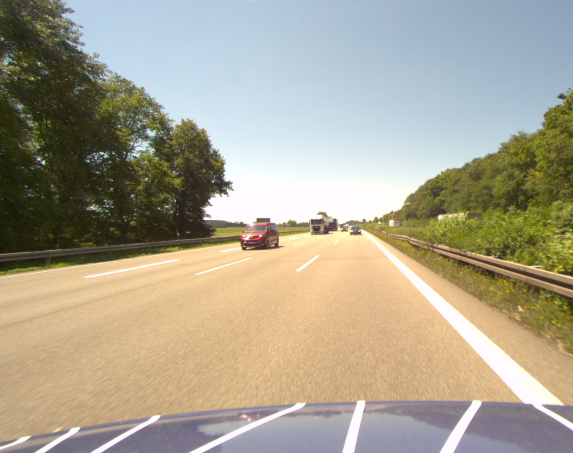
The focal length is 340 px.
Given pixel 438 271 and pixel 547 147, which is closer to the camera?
pixel 438 271

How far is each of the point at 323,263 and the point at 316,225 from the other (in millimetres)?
52203

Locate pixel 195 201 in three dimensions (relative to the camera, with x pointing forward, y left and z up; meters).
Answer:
(44.85, 10.27, 2.93)

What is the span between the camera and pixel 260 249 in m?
26.0

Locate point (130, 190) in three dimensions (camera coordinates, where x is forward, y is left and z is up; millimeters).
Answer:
(32829, 12553, 2992)

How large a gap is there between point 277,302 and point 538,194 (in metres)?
67.9

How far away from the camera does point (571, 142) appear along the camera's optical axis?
124ft

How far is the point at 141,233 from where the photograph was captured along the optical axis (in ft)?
148

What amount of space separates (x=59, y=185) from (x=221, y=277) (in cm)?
2152

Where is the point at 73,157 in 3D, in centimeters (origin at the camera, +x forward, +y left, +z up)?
(2831, 1446, 485)

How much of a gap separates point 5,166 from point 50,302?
18.8m

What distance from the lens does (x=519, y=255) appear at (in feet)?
23.5

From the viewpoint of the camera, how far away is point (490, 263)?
7169mm

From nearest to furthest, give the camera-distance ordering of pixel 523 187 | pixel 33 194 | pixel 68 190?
1. pixel 33 194
2. pixel 68 190
3. pixel 523 187

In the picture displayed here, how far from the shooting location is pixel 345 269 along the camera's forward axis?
12.4 m

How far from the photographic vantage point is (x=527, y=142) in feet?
212

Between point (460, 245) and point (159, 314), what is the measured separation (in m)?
7.64

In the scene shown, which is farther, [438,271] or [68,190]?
[68,190]

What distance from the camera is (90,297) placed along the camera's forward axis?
33.6 ft

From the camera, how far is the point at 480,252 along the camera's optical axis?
25.2 ft

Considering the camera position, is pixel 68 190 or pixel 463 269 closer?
pixel 463 269

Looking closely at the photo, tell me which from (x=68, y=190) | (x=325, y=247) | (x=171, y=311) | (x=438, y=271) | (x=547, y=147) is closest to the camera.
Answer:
(x=171, y=311)

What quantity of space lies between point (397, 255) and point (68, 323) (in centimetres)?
1326
